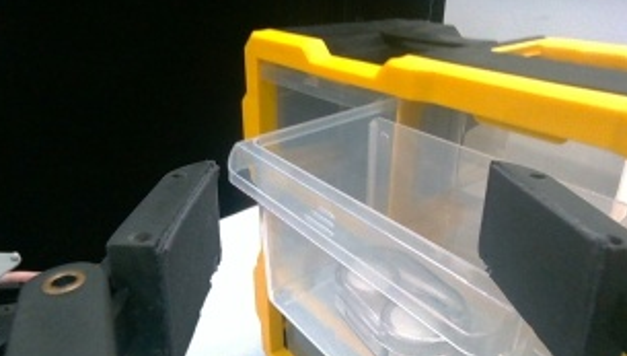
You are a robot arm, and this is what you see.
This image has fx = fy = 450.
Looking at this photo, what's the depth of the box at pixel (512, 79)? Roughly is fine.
18 centimetres
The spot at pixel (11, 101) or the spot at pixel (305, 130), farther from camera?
The spot at pixel (11, 101)
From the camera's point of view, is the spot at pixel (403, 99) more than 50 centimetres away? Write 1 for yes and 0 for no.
0
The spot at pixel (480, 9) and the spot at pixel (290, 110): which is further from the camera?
The spot at pixel (480, 9)
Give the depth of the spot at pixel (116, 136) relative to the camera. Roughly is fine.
121 centimetres
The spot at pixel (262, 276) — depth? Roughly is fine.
39 centimetres
